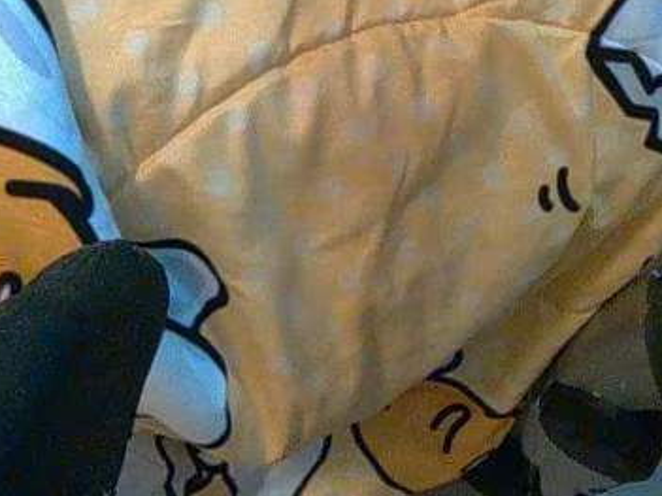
**camera to pixel (372, 308) distance pls
(in cm) No need to be exact.**
around 34 cm

**camera to pixel (132, 189) distance pls
(in cm) No need to be exact.**
around 28 cm

**camera to pixel (404, 76) distance pls
(in cm) No need to be exact.**
around 30 cm

**camera to pixel (93, 38) distance pls
(in cm) No need to be exact.**
around 27 cm

**camera to pixel (231, 319) distance pls
(in cm) No need to be exact.**
around 33 cm

**camera to pixel (200, 330) distance pls
(in cm) No need to be exact.**
around 34 cm

**Please report the distance between the lens and pixel (581, 447). (in cm) No need to be exact.**
around 55 cm

